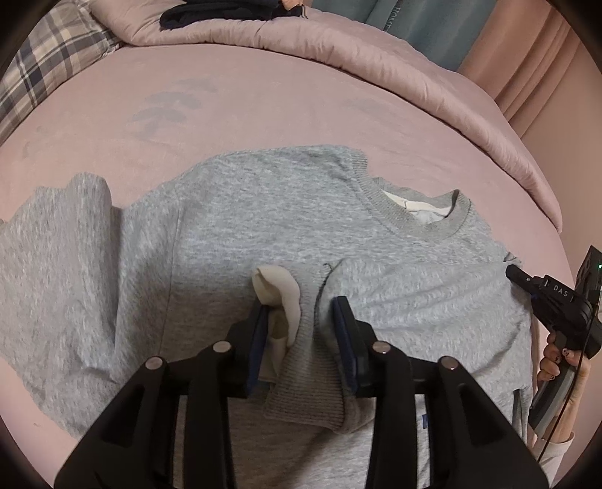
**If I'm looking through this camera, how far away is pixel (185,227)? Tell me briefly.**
The distance between the lens and pixel (185,227) is 0.126 meters.

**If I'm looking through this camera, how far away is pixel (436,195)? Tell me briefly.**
The distance between the lens and pixel (436,195) is 0.221 meters.

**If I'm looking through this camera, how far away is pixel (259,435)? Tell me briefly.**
The distance between the lens and pixel (259,435) is 0.085 meters.

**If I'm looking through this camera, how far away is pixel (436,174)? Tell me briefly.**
The distance between the lens and pixel (436,174) is 0.247 meters.

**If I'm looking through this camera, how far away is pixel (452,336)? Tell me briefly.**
The distance between the lens and pixel (452,336) is 0.132 meters.

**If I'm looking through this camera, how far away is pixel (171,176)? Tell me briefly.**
The distance between the lens and pixel (171,176) is 0.145 meters.

